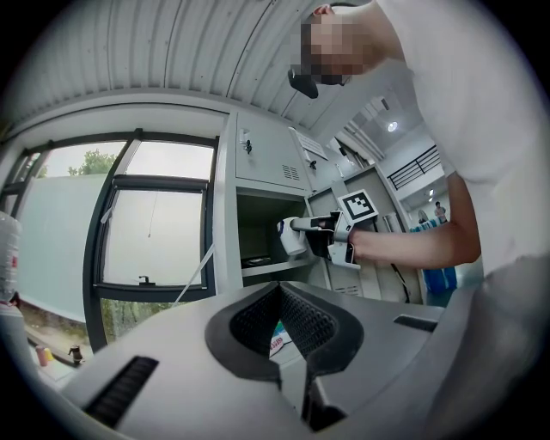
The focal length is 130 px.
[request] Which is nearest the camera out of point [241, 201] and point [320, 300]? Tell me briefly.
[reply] That would be point [320, 300].
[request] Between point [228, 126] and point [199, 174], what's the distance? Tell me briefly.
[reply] Best guess: 83.9 centimeters.
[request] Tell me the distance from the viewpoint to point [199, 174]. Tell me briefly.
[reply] 109.8 centimeters, roughly.
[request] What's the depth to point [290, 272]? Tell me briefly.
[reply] About 50.9 centimeters from the camera.
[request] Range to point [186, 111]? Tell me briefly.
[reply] About 92.1 centimeters.
